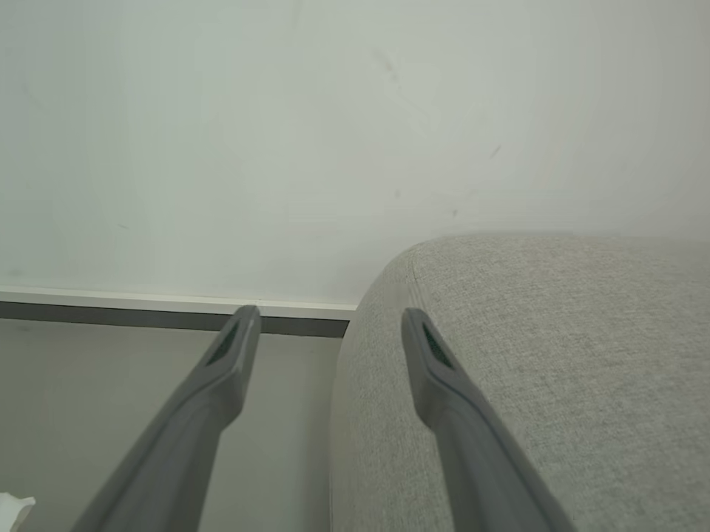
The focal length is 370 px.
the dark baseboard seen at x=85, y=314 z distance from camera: 58 cm
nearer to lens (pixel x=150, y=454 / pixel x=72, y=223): Pixel x=150, y=454
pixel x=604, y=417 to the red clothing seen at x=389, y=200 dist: Not found
